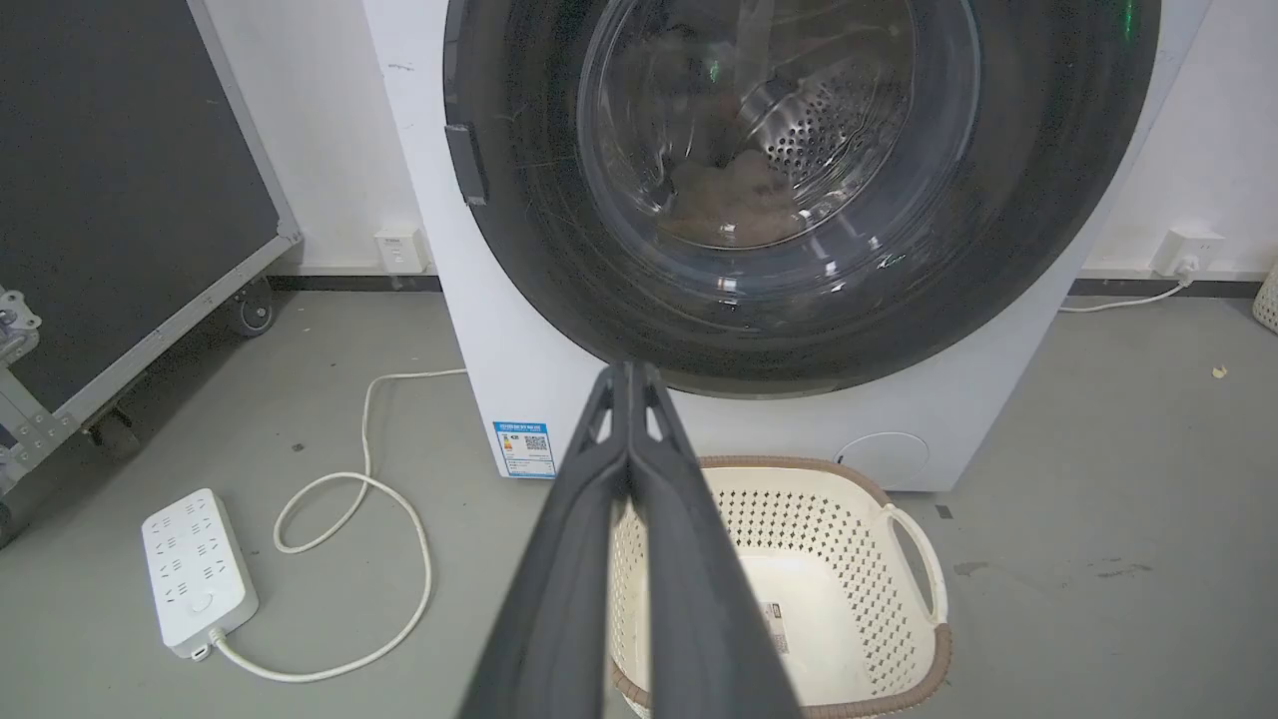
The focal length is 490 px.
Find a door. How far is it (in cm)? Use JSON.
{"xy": [539, 251], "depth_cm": 42.6}
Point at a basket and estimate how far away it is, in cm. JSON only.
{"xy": [798, 467], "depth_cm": 53.5}
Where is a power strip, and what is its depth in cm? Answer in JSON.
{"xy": [195, 574], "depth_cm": 58.3}
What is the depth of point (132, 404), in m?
0.89
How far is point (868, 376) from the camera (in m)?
0.46
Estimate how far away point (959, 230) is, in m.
0.38
